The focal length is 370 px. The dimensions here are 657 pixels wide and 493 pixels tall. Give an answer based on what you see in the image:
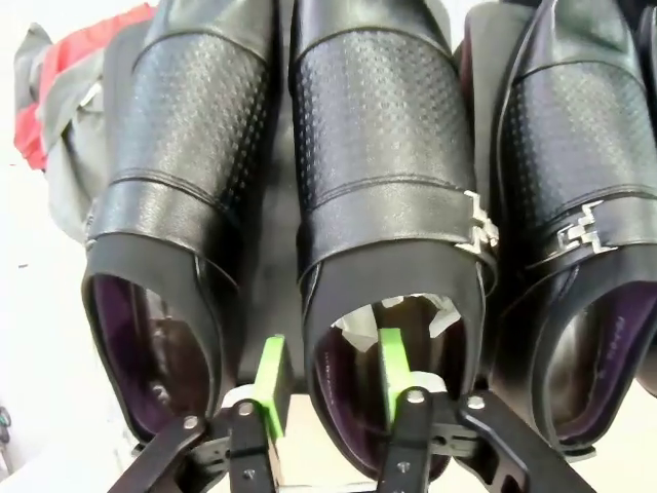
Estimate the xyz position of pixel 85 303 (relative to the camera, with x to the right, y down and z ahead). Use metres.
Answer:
(-0.113, 0.024, 0.145)

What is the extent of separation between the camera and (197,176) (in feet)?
0.464

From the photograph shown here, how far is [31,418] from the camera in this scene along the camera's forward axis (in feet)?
4.608

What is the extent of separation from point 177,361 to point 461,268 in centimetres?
17.5

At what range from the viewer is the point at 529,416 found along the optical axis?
0.532ft

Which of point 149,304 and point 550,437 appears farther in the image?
point 149,304

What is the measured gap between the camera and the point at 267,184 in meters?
0.210

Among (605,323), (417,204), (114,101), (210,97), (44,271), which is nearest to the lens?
(417,204)

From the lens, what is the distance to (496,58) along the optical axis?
177mm

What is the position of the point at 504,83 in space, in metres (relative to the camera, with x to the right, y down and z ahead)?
(0.098, -0.095, 0.179)

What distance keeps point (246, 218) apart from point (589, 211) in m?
0.160

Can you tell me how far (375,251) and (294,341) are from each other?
0.136 meters

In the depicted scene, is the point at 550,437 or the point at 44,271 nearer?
the point at 550,437

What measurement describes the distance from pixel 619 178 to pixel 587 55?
72 mm

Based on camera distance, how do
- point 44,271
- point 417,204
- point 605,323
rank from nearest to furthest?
point 417,204 < point 605,323 < point 44,271

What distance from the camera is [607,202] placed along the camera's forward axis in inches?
5.11

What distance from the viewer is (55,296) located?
1361 millimetres

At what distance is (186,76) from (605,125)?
19.5cm

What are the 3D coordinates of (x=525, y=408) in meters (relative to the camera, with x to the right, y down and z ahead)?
(0.102, 0.082, 0.165)

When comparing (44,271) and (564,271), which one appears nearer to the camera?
(564,271)

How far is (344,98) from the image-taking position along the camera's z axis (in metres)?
0.140

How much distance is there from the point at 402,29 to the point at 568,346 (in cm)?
19.6

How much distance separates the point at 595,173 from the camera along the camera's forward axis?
0.135 m
